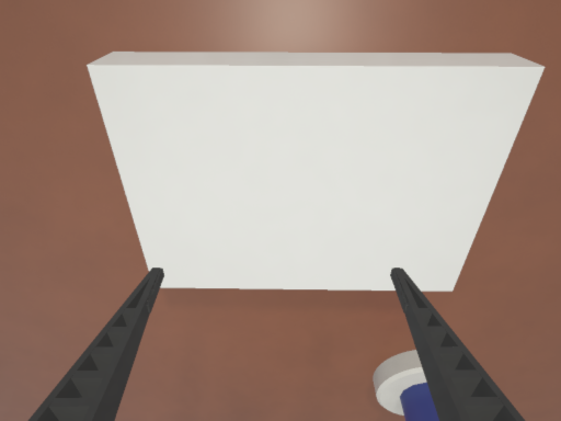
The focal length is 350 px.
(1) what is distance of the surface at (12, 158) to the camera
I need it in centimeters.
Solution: About 21.8 cm
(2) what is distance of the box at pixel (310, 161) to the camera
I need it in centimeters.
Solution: About 18.3 cm
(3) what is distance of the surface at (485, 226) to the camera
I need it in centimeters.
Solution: About 24.3 cm
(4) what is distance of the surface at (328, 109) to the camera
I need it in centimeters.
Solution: About 16.6 cm
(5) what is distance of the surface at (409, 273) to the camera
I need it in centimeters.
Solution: About 22.8 cm
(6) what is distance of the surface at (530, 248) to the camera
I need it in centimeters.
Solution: About 25.4 cm
